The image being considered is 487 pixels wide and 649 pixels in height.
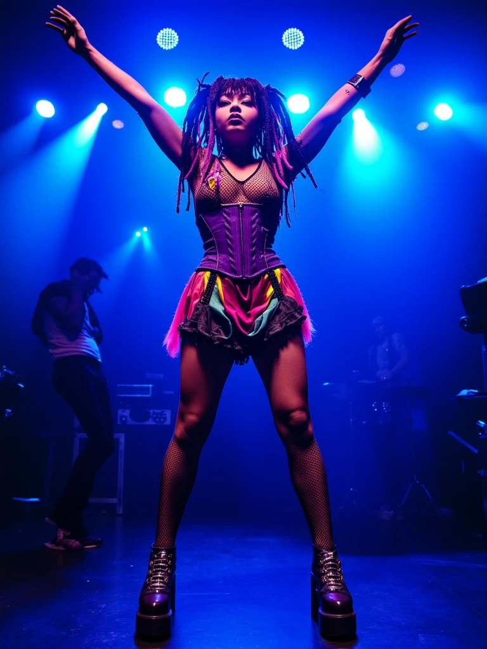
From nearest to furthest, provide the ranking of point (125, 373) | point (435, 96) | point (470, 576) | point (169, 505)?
point (169, 505), point (470, 576), point (435, 96), point (125, 373)

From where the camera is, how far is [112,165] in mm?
6688

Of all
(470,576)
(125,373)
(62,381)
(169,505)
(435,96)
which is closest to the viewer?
(169,505)

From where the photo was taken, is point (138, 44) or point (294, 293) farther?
point (138, 44)

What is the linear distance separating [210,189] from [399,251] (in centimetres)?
578

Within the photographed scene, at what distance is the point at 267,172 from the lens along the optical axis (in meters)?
1.91

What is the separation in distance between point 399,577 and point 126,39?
5.31m

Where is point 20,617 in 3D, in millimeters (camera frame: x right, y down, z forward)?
(-795, 1045, 1729)

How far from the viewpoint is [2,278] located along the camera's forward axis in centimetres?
628

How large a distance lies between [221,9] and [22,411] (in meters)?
5.05

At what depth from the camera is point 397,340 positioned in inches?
220

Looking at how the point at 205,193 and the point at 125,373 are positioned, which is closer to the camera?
the point at 205,193

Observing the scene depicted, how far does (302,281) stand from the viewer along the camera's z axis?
759 centimetres

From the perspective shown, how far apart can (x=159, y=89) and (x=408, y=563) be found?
18.4ft

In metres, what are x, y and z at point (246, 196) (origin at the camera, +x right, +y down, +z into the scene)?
(0.01, -0.49, 1.84)

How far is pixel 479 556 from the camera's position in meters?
2.82

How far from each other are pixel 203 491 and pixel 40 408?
233 cm

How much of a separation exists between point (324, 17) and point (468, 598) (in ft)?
16.3

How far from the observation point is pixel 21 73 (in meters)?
5.24

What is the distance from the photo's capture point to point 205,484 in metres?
5.98

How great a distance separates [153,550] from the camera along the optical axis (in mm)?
1622

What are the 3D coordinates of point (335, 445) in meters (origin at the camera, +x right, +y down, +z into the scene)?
(1.17, 1.55, 6.18)

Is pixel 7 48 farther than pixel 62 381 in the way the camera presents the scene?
Yes
